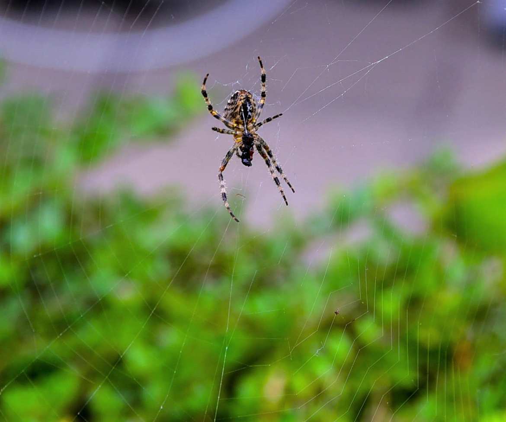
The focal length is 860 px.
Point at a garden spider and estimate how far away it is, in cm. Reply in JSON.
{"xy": [246, 133], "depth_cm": 20.3}
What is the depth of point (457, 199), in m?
0.142
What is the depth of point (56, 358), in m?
0.148
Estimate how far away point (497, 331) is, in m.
0.138
